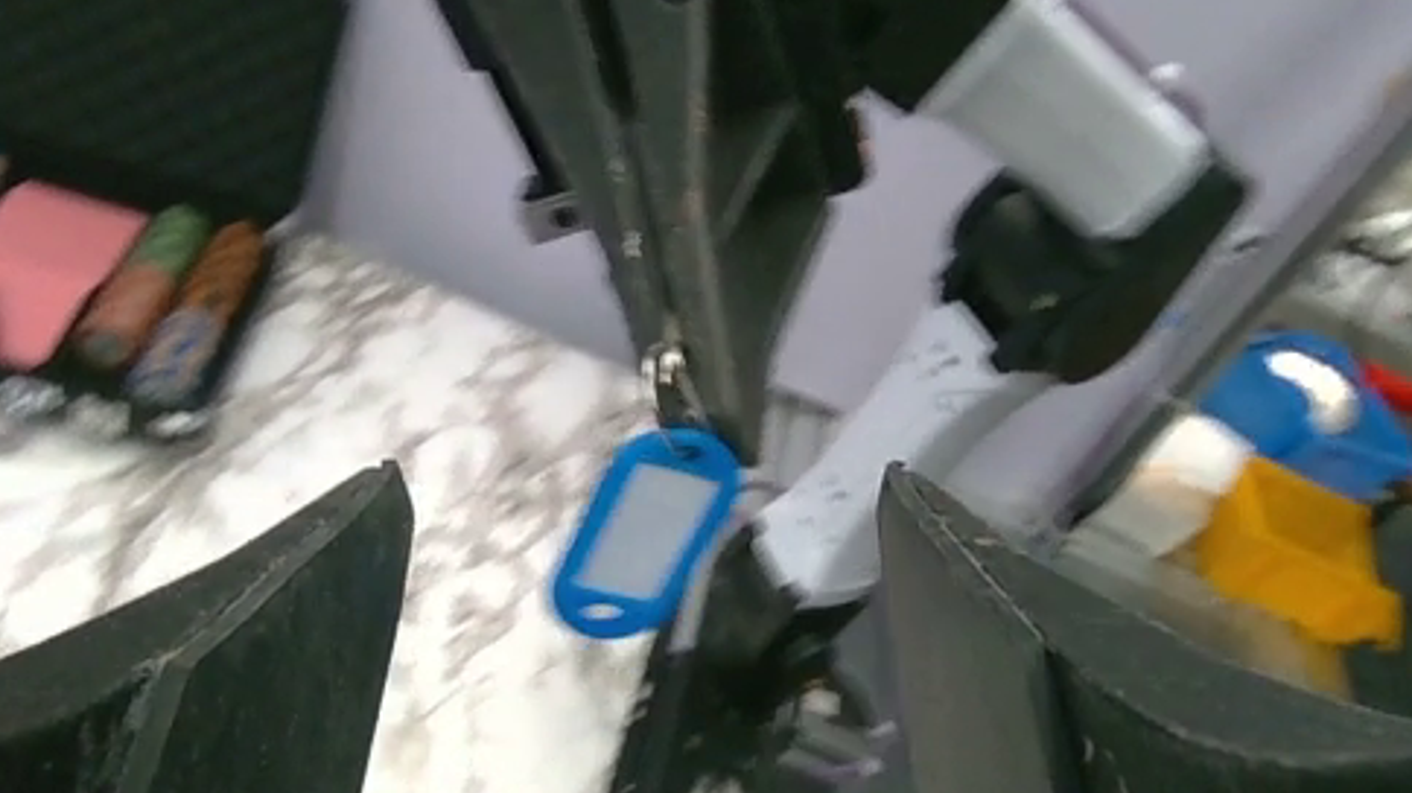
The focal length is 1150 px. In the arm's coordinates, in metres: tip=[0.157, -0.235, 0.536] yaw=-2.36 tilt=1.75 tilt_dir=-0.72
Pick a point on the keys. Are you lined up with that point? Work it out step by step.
Keys: pixel (649, 532)
Spot straight below the gripper: below the picture
Error right in the picture ≈ 0.011 m
Error up in the picture ≈ 0.024 m
Picture right, in the arm's axes = (cos(yaw), sin(yaw)) = (cos(-2.36), sin(-2.36)) = (-0.710, -0.704)
Picture up, in the arm's axes = (-sin(yaw), cos(yaw)) = (0.704, -0.710)
Move = error right · picture right + error up · picture up = 0.011 · (-0.710, -0.704) + 0.024 · (0.704, -0.710) = (0.009, -0.025) m
New position = tip + move = (0.157, -0.235) + (0.009, -0.025) = (0.166, -0.260) m
Distance to move = √(0.009² + (-0.025)²) = 0.027 m
Lined up (within 0.02 m)? 0.027 ≥ 0.02, so no
